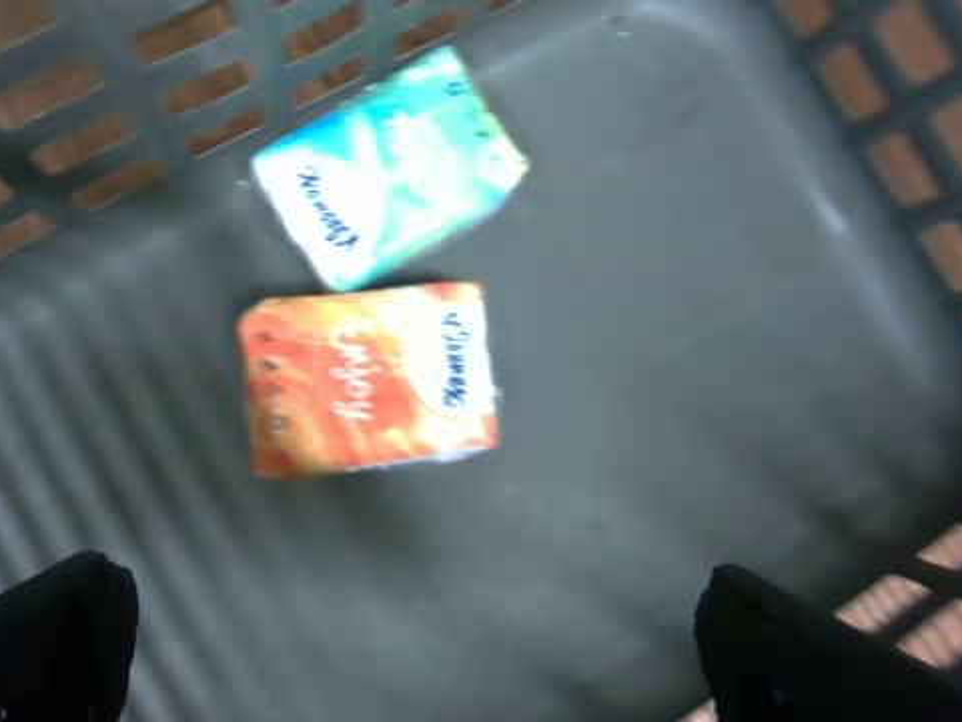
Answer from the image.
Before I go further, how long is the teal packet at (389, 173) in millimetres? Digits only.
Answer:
75
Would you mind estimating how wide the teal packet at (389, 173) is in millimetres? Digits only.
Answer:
52
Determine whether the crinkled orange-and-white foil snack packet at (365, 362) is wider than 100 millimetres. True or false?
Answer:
False
